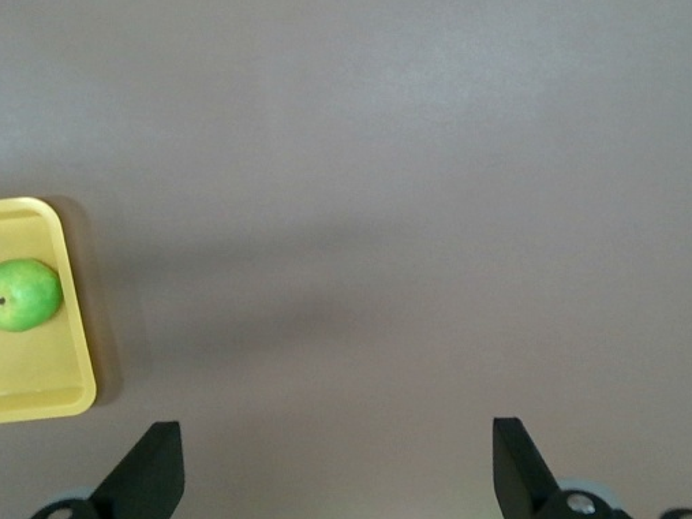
the tray @ x=15, y=392 z-depth	668 millimeters
camera range to the apple @ x=17, y=292	587 millimeters
Distance (the apple @ x=17, y=292, the tray @ x=15, y=392)	158 millimeters
the spot at pixel x=633, y=425 depth from viewpoint	633 millimeters
the spot at pixel x=474, y=51 vs the spot at pixel x=445, y=396 closest	the spot at pixel x=474, y=51
